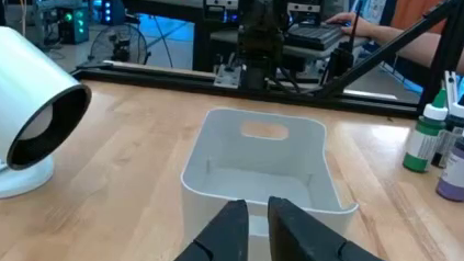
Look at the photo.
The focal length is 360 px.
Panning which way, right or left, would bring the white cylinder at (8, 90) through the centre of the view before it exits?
left
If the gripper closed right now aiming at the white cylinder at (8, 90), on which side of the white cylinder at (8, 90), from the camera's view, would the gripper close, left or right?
right
